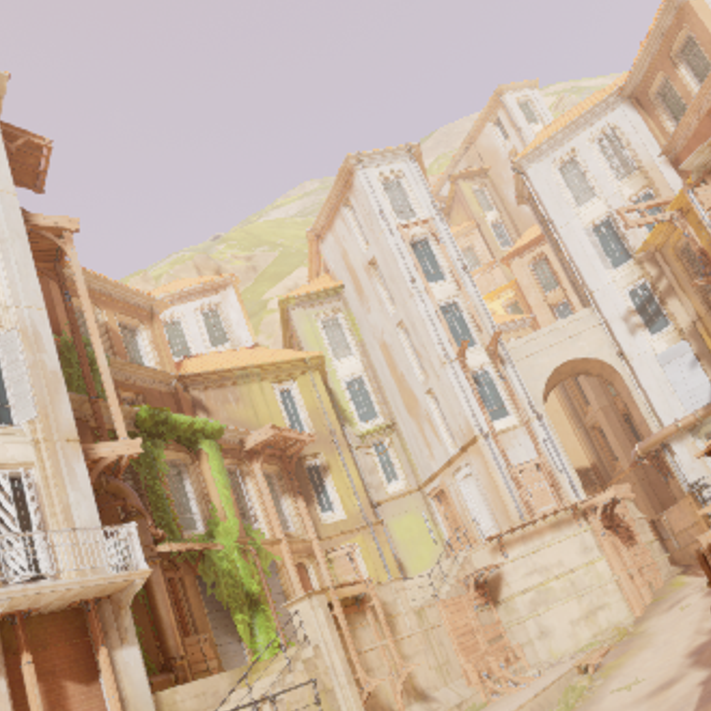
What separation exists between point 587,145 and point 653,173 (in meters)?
3.87

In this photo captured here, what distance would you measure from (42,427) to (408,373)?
19319 millimetres

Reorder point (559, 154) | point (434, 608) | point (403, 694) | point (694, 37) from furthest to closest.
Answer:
1. point (559, 154)
2. point (694, 37)
3. point (434, 608)
4. point (403, 694)

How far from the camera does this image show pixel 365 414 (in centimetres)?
3639

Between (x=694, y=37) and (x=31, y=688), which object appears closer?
(x=31, y=688)

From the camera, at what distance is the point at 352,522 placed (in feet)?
97.4

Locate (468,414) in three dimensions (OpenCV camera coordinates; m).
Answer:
(5.20, 2.70, 30.23)

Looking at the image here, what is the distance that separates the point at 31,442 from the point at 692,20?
2918 centimetres

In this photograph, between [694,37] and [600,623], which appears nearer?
[600,623]

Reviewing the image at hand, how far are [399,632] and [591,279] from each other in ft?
66.3

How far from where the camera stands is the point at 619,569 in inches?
979

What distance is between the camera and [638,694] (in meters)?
16.5

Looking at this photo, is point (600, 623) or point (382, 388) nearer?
point (600, 623)

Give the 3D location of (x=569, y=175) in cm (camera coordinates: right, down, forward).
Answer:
(1114, -913, 3478)

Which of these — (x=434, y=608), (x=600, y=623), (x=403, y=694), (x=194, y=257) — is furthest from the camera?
(x=194, y=257)

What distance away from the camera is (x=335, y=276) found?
3944 centimetres

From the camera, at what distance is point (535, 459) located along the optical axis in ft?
95.6

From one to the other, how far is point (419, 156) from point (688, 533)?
928 inches

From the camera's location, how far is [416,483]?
3423cm

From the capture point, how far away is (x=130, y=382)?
28.7m

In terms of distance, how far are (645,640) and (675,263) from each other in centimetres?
1716

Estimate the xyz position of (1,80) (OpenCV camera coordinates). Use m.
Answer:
(-10.20, -8.02, 23.44)

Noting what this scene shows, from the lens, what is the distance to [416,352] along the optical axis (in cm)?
3342
